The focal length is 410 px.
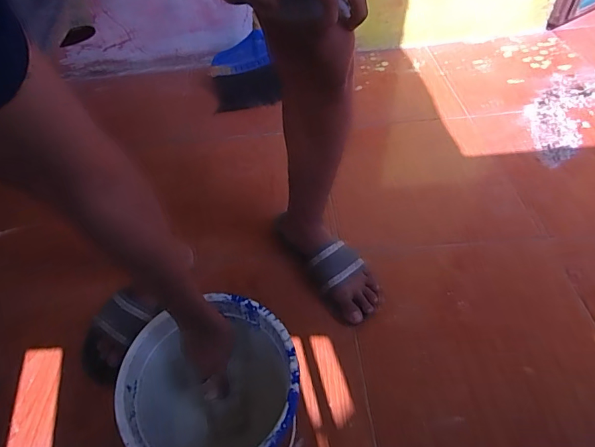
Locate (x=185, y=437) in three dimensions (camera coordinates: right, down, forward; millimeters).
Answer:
(-180, 329, 670)

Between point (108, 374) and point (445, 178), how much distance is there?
2.755ft

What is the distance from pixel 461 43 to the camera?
1392 millimetres

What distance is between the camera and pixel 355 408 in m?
0.71

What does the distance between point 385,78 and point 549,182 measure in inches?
21.13

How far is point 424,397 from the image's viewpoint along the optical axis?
744 mm

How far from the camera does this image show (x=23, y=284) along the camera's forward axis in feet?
6.25

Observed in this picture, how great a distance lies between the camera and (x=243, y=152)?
1193 mm

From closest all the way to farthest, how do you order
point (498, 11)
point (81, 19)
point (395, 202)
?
1. point (81, 19)
2. point (395, 202)
3. point (498, 11)

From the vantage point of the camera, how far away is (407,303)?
83.6 cm

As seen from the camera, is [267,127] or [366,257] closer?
[366,257]

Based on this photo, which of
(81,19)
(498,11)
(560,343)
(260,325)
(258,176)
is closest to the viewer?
(81,19)

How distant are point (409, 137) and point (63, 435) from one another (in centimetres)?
100.4

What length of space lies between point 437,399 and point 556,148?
695mm

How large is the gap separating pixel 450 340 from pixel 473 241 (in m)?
0.23

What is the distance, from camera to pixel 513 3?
1.36 metres

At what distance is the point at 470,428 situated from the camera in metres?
0.71

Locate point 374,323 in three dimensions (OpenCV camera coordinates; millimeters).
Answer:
(136, 178, 815)

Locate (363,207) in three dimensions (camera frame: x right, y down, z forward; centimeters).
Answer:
(14.4, -4.2, 97.2)

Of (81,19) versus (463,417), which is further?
(463,417)

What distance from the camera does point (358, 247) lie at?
2.963ft

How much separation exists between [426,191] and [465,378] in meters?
0.43

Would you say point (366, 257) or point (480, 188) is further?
point (480, 188)
